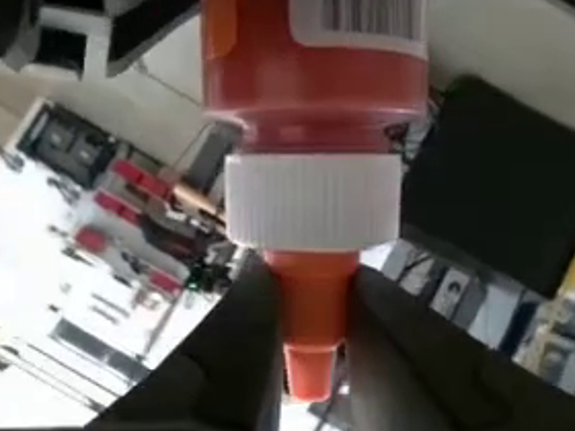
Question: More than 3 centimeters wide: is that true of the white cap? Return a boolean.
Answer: False

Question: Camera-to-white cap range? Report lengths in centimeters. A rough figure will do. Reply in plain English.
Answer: Depth: 9 centimeters.

